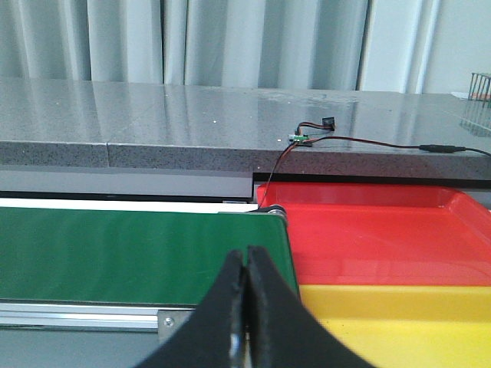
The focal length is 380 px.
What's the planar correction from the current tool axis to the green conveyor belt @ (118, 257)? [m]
0.117 m to the left, 0.119 m down

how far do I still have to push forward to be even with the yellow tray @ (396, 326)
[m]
~0.193 m

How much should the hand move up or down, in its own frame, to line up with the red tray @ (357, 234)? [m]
0.189 m down

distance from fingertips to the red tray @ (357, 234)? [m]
~0.438 m

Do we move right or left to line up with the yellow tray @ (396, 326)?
right

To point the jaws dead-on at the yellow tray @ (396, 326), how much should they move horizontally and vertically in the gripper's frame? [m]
0.141 m to the right, 0.192 m down

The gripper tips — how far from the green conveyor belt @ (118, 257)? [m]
~0.258 m

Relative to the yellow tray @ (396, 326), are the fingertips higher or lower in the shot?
higher

